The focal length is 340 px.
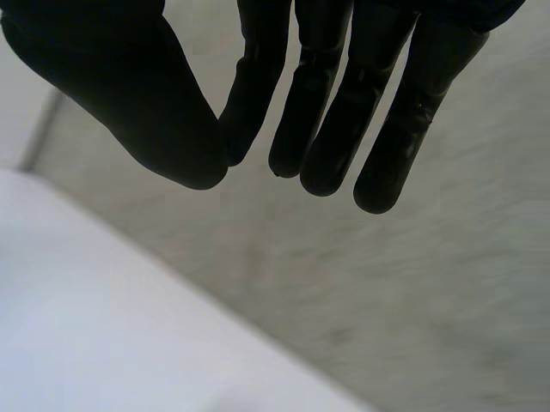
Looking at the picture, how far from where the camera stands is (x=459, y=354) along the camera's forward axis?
463 millimetres

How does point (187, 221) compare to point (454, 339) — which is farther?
point (187, 221)

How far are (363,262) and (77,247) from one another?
45.3cm

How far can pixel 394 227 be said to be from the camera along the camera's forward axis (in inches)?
19.97

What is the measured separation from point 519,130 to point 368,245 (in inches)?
10.25

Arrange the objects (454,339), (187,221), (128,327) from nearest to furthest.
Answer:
(128,327)
(454,339)
(187,221)

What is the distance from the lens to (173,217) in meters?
0.641

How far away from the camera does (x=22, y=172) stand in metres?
0.767

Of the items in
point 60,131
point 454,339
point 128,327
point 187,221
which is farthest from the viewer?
point 60,131

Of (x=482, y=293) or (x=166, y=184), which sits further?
(x=166, y=184)

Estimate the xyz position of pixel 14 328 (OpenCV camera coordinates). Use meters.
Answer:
(-0.244, 0.118, 0.317)

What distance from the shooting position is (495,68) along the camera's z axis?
0.479 meters

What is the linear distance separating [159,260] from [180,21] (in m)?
0.477

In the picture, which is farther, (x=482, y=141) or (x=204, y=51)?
(x=204, y=51)

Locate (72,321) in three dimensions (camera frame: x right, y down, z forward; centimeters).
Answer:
(-21.6, 12.8, 36.4)

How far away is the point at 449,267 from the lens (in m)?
0.477

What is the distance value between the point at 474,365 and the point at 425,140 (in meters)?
0.321

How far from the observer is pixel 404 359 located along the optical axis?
486 mm

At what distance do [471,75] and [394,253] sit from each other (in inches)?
11.21

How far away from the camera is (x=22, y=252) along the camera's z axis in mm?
445

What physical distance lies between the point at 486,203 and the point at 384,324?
22.4cm

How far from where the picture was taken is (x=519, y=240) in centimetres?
45.1

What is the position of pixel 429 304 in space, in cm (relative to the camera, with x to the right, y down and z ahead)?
(22.5, 14.5, 48.2)
